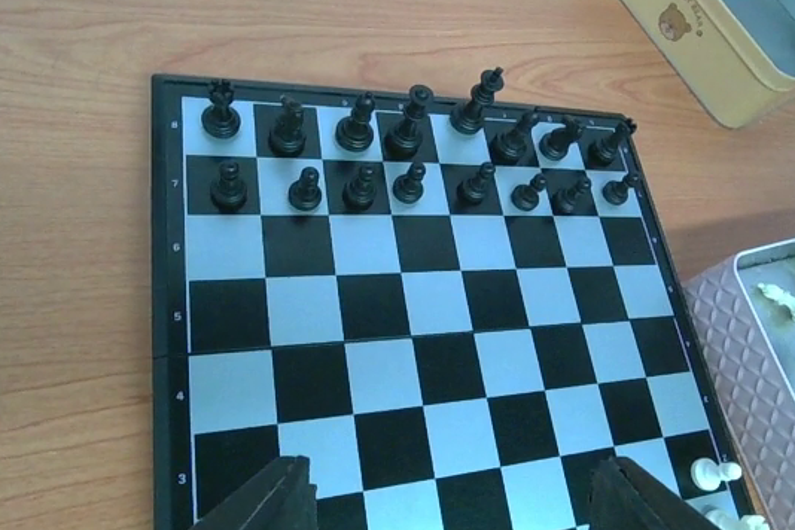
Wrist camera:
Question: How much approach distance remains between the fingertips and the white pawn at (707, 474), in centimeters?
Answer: It's 15.4 cm.

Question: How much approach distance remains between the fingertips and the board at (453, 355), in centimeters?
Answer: It's 16.4 cm.

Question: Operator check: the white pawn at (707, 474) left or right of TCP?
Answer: Right, judging by the image.

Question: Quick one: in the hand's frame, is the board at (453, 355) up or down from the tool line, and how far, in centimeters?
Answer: In the tool frame, the vertical correction needed to align with the board at (453, 355) is 7.4 cm down.

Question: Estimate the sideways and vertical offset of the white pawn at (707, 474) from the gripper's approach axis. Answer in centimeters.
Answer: It's 12.9 cm right and 13.8 cm down in the gripper's frame.

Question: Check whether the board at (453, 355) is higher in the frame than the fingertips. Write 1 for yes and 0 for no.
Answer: 1.

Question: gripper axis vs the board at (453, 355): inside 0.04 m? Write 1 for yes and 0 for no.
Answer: 0

